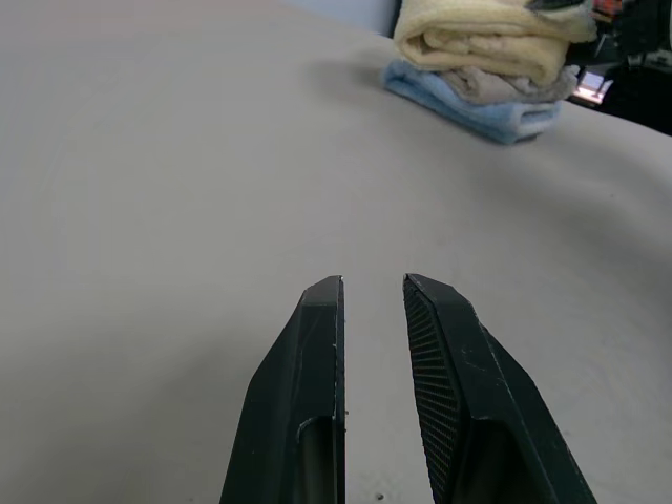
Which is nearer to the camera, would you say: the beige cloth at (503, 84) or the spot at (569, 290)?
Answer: the spot at (569, 290)
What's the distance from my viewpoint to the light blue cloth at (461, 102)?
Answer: approximately 39 centimeters
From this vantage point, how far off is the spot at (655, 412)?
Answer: approximately 18 centimeters
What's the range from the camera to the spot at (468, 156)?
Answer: approximately 35 centimeters
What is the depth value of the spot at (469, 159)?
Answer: approximately 34 centimeters
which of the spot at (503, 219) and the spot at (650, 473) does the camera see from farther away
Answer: the spot at (503, 219)
